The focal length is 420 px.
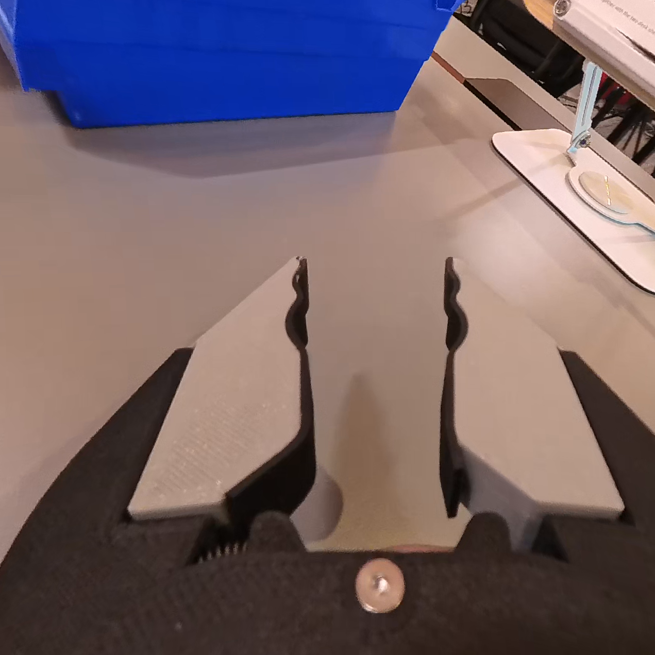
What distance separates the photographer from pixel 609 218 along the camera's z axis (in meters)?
0.37

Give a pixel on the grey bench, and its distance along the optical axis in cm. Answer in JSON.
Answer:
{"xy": [151, 234], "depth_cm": 22.7}

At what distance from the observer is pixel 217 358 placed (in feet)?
0.31

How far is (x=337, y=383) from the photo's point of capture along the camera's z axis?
20.4cm

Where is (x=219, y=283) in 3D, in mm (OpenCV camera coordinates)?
(-52, -24, 220)

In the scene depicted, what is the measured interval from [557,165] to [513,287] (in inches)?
8.76

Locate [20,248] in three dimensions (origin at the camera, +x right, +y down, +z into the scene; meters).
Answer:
(-0.135, -0.038, 0.205)

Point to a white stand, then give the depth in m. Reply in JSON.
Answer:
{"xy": [633, 234], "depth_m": 0.363}

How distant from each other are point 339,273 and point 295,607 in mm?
205

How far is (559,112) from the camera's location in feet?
1.68

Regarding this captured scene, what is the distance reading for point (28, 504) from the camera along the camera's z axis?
15.4 centimetres

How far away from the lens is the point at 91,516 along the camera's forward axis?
0.07m

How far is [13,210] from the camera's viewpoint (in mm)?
215

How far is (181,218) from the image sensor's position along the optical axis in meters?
0.24
